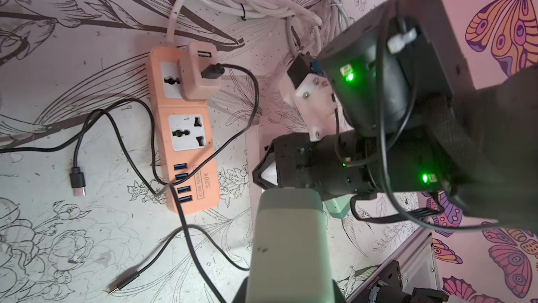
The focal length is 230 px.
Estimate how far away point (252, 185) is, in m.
0.316
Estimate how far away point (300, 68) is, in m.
0.240
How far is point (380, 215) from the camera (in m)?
0.510
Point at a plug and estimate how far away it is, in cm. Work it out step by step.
Location: (77, 180)
Endpoints: (75, 167), (79, 196)
Apparent span = √((79 − 75)² + (196 − 167)²) = 29 px
Actual span ≈ 2.5 cm
Distance = focal length × actual span ÷ apparent span = 230 × 2.5 ÷ 29 = 19.8 cm
